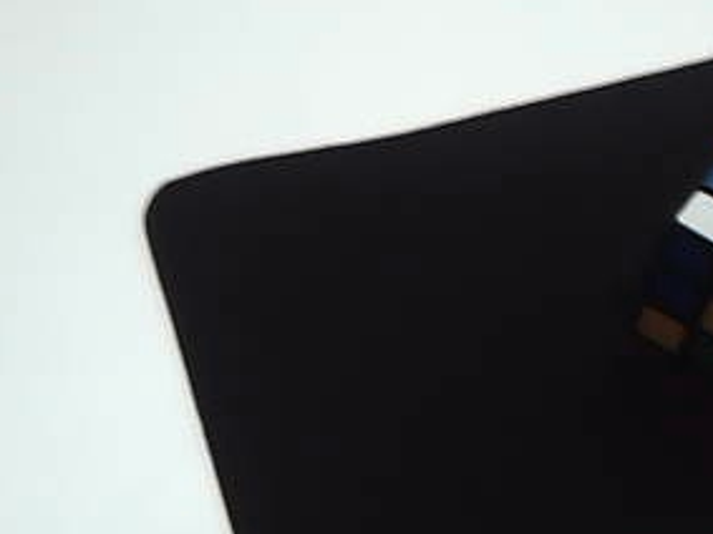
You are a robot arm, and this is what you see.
What's the depth to the surface at (343, 316)?
386 millimeters from the camera.
What distance separates the surface at (353, 139) from the camera?
Its depth is about 438 millimeters.
How far does the camera sit from the surface at (419, 137)?
Somewhere near 435 millimeters.
Depth of the surface at (545, 371) from the viewer?
The surface at (545, 371) sits about 373 millimeters away.
